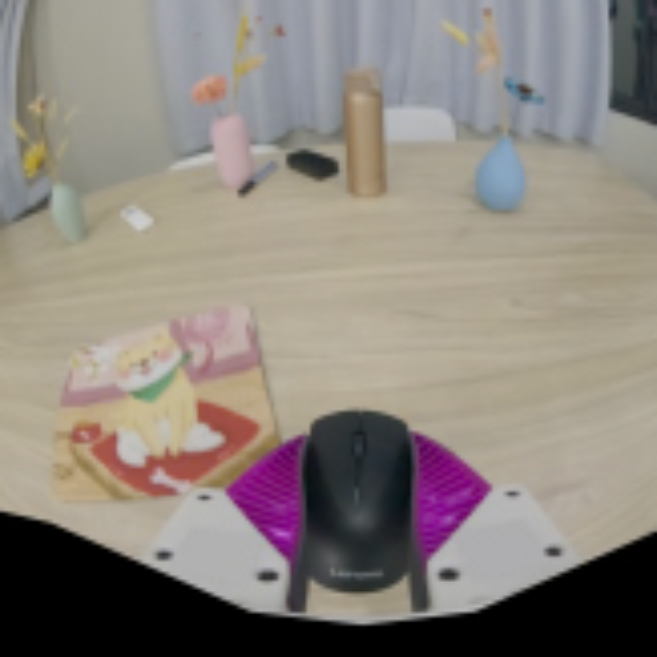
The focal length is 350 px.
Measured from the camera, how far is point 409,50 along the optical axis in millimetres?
876

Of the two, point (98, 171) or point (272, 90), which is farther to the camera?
point (98, 171)

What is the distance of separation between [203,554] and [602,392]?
359mm

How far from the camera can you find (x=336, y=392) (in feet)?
1.020

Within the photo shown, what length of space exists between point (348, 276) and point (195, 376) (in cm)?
21.2

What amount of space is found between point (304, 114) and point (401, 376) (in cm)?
107.9

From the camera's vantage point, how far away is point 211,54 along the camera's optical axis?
848 mm

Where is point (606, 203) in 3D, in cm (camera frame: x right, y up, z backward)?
(57.9, 25.6, -53.2)

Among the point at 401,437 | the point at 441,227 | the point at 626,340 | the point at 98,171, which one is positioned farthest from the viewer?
the point at 98,171

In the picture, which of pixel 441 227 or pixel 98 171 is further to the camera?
pixel 98 171

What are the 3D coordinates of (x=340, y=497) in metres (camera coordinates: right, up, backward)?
(0.003, -0.057, -0.108)

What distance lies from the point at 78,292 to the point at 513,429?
2.023 feet

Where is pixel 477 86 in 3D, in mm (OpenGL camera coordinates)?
(491, 823, -913)

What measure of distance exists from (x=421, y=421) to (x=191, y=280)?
340 mm

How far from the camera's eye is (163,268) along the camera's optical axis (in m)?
0.476

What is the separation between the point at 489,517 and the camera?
0.263 ft

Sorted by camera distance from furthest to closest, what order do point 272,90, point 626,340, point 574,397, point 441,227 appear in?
point 272,90 → point 441,227 → point 626,340 → point 574,397

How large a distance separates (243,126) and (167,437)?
0.539 meters

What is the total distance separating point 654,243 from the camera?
0.429 metres

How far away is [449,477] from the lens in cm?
10.3

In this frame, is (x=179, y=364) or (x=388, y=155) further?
(x=388, y=155)

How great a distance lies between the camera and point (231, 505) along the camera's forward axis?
92mm

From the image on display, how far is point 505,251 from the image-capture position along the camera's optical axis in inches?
16.94
